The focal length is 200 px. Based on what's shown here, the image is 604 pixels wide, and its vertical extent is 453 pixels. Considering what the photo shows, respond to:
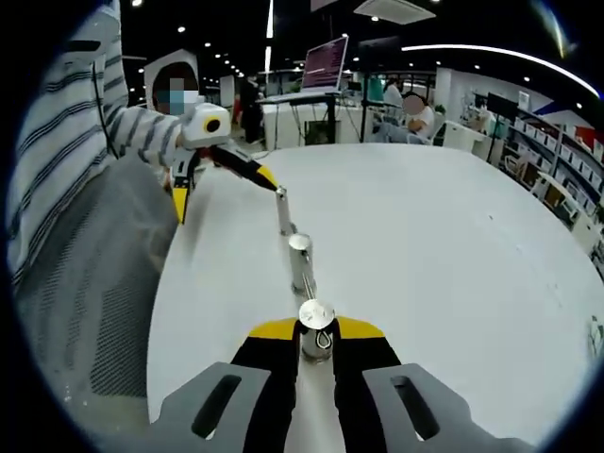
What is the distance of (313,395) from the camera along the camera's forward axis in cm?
11.6

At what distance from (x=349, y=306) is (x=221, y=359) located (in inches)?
5.15

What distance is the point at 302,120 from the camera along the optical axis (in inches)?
75.67

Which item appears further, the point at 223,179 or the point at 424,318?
the point at 223,179

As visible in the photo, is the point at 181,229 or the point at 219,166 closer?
the point at 181,229

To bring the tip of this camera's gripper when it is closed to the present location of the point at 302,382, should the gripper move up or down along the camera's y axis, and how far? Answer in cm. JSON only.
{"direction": "down", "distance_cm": 5.9}

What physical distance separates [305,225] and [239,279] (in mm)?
121

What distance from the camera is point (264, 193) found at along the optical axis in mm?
359

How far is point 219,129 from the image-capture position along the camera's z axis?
0.823 ft

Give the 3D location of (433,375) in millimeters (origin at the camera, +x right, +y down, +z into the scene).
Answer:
(107, 126, 116)

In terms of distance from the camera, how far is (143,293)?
191 millimetres

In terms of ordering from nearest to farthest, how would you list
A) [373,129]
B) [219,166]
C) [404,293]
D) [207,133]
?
[404,293] → [207,133] → [219,166] → [373,129]

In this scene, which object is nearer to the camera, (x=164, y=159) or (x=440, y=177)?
(x=164, y=159)

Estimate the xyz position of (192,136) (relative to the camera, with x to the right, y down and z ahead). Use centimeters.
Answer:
(-17.3, -13.7, 22.9)

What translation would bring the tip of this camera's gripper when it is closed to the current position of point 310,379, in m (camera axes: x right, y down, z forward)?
(-0.004, 0.057, 0.002)

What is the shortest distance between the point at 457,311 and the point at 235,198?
38.4cm

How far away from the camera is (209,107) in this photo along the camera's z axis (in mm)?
226

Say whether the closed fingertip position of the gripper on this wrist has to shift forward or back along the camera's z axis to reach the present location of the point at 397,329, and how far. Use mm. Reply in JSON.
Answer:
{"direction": "forward", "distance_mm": 33}

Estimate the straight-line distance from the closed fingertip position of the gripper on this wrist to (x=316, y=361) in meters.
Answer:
0.049

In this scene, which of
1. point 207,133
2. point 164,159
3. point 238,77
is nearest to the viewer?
point 207,133

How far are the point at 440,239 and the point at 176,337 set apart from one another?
14.00 inches

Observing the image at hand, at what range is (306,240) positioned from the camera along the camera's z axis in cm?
16.0

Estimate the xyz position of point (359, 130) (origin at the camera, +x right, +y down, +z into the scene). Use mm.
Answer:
(511, -1073, 1917)

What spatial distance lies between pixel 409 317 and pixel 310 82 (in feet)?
3.073

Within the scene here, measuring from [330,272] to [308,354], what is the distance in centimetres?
9.7

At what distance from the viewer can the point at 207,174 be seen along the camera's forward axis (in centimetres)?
46.3

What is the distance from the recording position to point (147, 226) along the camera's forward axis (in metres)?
0.244
